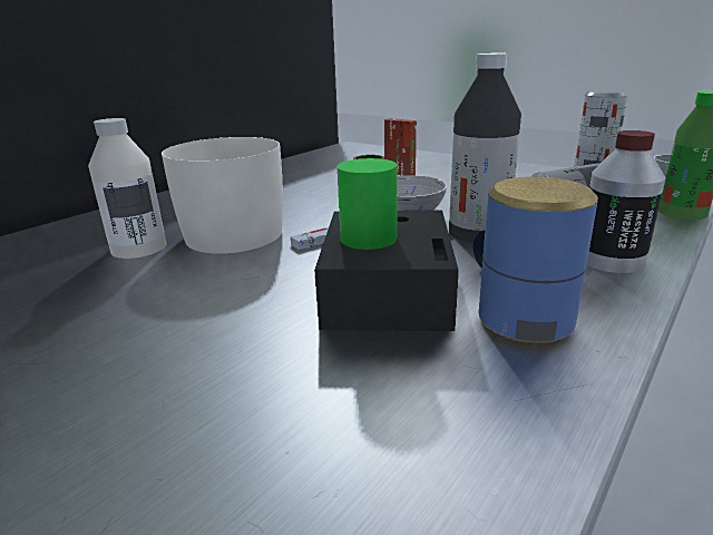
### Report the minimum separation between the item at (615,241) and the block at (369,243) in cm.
approximately 13.9 cm

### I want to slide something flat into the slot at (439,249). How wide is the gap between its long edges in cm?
approximately 1.0 cm

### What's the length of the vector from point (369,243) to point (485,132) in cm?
approximately 19.3 cm

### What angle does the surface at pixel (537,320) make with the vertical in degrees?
approximately 0 deg

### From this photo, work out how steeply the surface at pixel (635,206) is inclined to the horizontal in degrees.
approximately 90 deg

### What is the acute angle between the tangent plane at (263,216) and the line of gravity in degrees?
approximately 5 deg

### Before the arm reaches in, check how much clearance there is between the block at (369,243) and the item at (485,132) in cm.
approximately 5.8 cm

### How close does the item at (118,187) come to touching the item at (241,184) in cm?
approximately 1.4 cm

